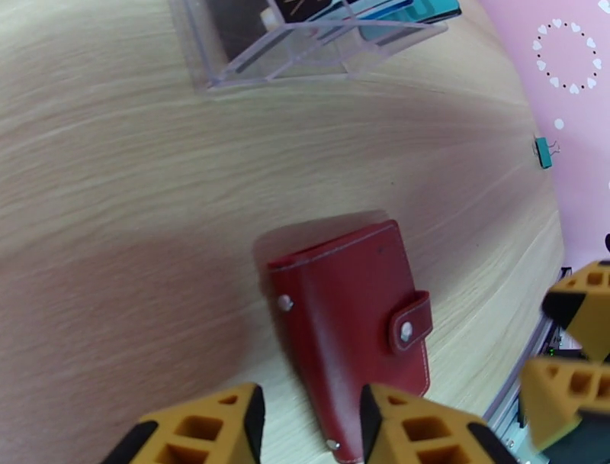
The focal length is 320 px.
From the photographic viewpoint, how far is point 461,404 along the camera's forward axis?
0.671 ft

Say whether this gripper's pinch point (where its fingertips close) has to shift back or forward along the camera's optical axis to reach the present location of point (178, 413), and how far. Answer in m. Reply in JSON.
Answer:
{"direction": "back", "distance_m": 0.023}

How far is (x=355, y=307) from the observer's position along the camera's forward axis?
134mm

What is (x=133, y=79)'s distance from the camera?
0.343 ft

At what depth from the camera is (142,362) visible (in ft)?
0.322

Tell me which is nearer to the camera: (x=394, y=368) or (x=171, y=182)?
(x=171, y=182)

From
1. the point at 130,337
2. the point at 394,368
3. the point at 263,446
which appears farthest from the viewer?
the point at 394,368

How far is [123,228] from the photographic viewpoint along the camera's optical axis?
101 mm

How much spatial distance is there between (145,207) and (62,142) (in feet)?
0.147

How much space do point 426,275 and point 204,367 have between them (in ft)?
0.455

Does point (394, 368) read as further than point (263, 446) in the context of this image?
Yes

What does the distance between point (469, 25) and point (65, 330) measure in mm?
521

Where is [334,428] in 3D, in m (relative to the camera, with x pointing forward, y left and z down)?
(0.126, -0.012, 0.086)

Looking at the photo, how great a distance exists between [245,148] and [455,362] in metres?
0.197

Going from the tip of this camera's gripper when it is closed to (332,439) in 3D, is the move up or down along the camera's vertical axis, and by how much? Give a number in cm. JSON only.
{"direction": "down", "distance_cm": 4.5}

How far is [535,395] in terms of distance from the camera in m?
0.085

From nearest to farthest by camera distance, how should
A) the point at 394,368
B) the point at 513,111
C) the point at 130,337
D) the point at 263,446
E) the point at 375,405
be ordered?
the point at 375,405 < the point at 130,337 < the point at 263,446 < the point at 394,368 < the point at 513,111

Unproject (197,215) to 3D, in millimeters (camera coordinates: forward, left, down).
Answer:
(117, 42, -9)

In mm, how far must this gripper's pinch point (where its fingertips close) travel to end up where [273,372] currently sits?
41

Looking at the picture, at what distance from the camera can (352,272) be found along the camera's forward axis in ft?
0.443

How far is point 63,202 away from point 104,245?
23mm

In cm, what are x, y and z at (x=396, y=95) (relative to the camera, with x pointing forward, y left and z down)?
(19.3, -6.0, -9.5)

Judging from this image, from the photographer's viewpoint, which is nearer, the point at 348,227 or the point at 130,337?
the point at 130,337

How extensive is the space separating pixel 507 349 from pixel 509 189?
169 mm

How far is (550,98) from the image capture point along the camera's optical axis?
0.455 m

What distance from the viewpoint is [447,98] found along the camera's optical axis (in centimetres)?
23.5

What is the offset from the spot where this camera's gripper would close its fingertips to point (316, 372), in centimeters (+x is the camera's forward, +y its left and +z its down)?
(3.4, -0.1, 0.7)
